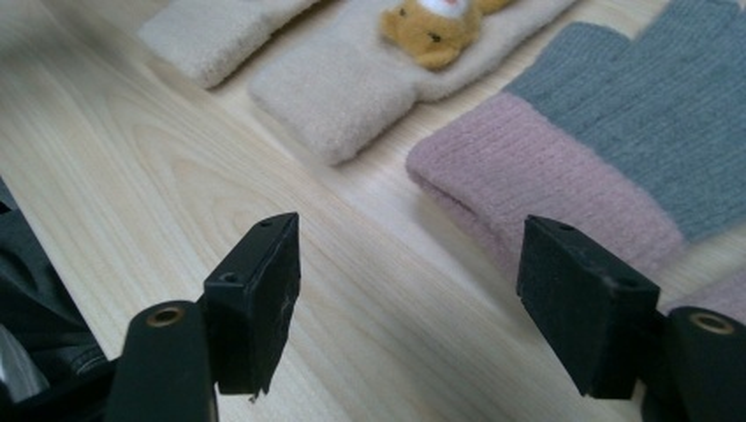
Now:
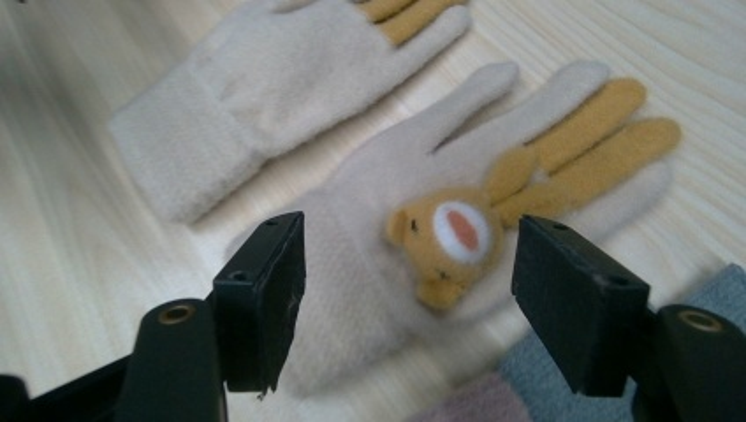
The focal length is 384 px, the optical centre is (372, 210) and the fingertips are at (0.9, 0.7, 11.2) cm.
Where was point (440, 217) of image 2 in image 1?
out of view
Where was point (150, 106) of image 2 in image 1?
[171, 11]
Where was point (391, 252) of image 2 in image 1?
[389, 48]
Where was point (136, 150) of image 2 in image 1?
[162, 36]
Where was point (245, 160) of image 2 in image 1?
[256, 22]
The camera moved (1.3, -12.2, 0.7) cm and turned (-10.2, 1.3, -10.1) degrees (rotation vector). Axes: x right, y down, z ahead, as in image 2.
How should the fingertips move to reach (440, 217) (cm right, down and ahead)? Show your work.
In image 1: out of view, so can't triangulate
Estimated depth ≈ 14.3 cm
Right of the camera = (x − centre x) × depth ÷ focal length = (440 − 372) × 14.3 ÷ 384 = 2.5 cm
Down from the camera = (y − centre y) × depth ÷ focal length = (217 − 210) × 14.3 ÷ 384 = 0.3 cm
Offset = (right, down, depth) − fingertips = (2.5, 0.3, 14.3) − (0.9, 0.7, 11.2) = (1.6, -0.4, 3.1) cm
Would the fingertips close on that exact spot? no
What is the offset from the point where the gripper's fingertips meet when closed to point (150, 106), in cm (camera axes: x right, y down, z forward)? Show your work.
In image 1: (171, 11)
Lens distortion: small
Without the rotation = (171, 11) rotated by (10.2, -1.3, 10.1) degrees = (183, -129)
Shift in y = -129 − 106 = -235 px
Pixels from centre = -129 − 210 = -339 px
Depth = (focal length × move down − pixels from centre × move ahead) ÷ shift = (384 × (-12.2) − (-339) × 0.7) ÷ (-235) = (-4684.8 − (-237.3)) ÷ (-235) = -4447.5 ÷ (-235) = 18.9 cm
Right of the camera = (x − centre x) × depth ÷ focal length = (150 − 372) × 18.9 ÷ 384 = -10.9 cm
Down from the camera = (y − centre y) × depth ÷ focal length = (106 − 210) × 18.9 ÷ 384 = -5.1 cm
Offset = (right, down, depth) − fingertips = (-10.9, -5.1, 18.9) − (0.9, 0.7, 11.2) = (-11.8, -5.8, 7.7) cm
Would the fingertips close on that exact spot? no
